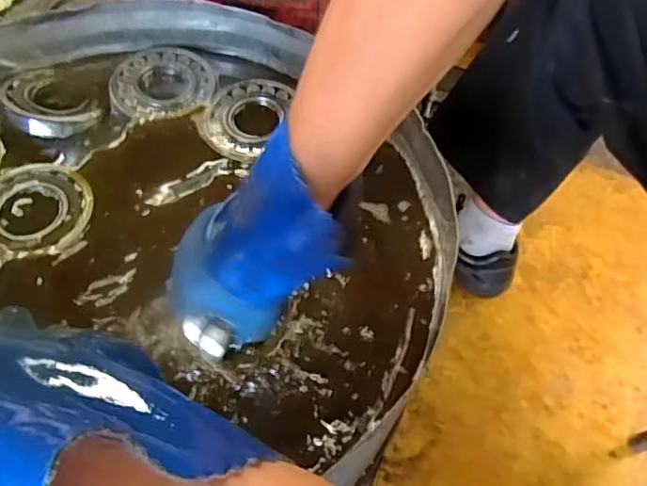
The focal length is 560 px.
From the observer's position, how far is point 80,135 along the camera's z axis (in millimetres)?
619

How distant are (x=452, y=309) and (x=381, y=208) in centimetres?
38.9

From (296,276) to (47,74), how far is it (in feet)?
1.609

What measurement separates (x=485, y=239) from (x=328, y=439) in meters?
0.499

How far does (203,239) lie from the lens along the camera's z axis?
0.405 m

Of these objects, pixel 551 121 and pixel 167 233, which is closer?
pixel 167 233

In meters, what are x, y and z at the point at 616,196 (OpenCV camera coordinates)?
(0.548, -0.087, 1.045)

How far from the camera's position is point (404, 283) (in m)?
0.519

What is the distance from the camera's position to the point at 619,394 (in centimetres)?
82.4

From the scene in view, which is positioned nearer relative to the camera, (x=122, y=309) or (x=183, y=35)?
(x=122, y=309)

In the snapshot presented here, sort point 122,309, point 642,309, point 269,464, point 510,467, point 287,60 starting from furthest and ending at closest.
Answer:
point 642,309
point 510,467
point 287,60
point 122,309
point 269,464

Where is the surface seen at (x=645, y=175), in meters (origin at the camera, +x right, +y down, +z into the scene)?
(0.330, -0.069, 0.573)

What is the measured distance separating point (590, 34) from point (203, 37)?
436 millimetres

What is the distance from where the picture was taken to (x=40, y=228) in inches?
20.99

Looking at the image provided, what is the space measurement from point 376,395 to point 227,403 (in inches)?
4.75

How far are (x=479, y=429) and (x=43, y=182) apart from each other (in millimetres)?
632

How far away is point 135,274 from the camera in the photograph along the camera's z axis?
19.83 inches

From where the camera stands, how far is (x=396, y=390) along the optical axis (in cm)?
45.5

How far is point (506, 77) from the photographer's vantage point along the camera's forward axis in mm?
607

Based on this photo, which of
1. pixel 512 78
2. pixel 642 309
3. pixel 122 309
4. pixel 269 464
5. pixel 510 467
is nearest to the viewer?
pixel 269 464

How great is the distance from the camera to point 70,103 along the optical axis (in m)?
0.648

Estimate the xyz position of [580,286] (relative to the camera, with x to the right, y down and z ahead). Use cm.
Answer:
(42.9, 7.3, 93.1)

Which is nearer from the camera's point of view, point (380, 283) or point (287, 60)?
point (380, 283)
